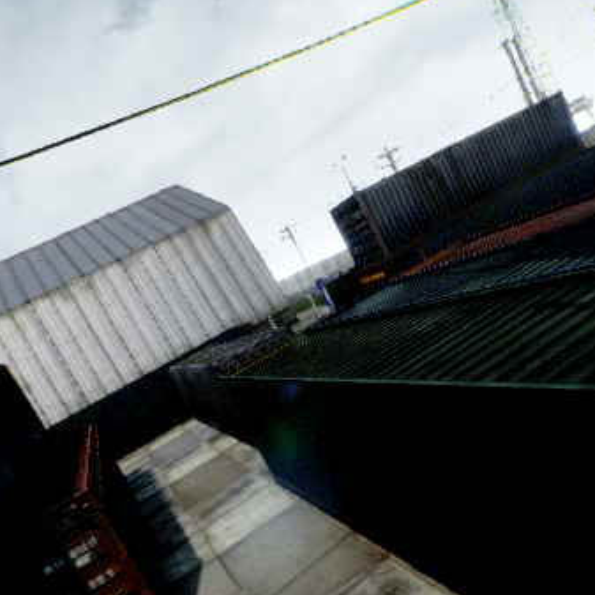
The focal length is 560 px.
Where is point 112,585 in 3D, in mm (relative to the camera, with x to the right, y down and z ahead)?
(-2806, 4365, 8094)

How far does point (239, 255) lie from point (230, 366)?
30605 millimetres

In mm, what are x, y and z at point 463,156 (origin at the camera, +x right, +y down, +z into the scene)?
(7199, -5975, 25399)

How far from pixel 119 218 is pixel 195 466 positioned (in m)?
39.1

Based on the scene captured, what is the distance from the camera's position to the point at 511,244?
1061 centimetres

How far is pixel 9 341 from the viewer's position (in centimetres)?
4057

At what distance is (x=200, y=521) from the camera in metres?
13.6

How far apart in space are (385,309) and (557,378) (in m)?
6.50

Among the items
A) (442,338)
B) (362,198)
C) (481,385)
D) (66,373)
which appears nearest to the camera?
(481,385)

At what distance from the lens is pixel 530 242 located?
401 inches

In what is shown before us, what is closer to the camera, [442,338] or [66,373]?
[442,338]

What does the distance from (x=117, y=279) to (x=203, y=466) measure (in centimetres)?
2823

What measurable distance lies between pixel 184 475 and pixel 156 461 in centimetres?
515

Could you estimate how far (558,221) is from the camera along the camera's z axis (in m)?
11.3

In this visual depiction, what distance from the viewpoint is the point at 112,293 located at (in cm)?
4339

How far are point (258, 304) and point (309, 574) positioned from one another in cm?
3737

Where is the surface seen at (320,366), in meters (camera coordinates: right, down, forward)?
(0.37, 1.15, 9.05)

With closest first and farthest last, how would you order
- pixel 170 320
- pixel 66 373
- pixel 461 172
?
1. pixel 461 172
2. pixel 66 373
3. pixel 170 320

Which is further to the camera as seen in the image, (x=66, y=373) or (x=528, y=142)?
(x=66, y=373)

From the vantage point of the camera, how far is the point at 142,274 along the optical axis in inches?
1749

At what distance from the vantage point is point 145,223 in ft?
165

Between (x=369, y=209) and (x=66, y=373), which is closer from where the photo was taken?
(x=369, y=209)

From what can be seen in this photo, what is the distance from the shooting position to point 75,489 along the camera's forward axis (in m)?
9.34
